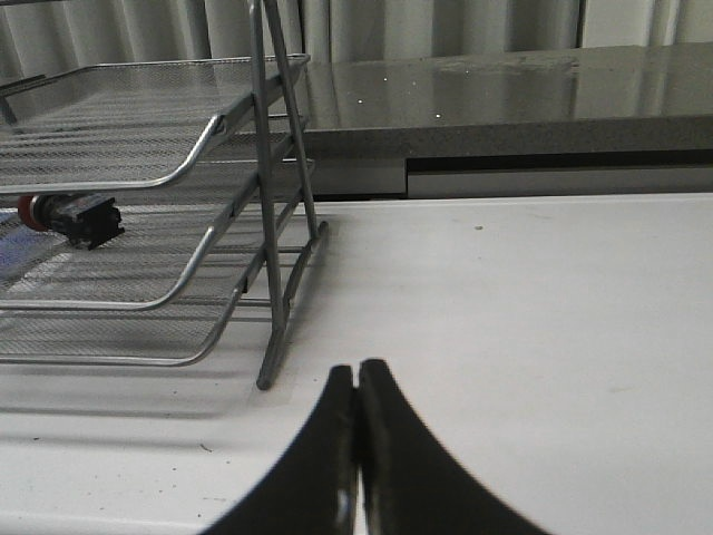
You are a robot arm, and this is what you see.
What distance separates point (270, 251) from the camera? 422 mm
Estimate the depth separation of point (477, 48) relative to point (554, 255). 679 mm
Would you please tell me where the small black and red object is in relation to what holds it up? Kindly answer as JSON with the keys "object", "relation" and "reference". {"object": "small black and red object", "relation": "on", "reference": "middle tier of the mesh rack"}
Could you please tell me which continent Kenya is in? Africa
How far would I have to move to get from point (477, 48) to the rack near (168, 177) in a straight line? 1066 mm
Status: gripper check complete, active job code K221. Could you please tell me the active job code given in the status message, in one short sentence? The active job code is K221.
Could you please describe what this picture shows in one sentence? A tiered metal mesh rack stands at the left of a white surface, with a dark gripper pointing in from the bottom of the view.
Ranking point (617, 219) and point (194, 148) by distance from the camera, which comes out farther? point (617, 219)
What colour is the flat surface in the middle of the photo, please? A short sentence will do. The flat surface is white.
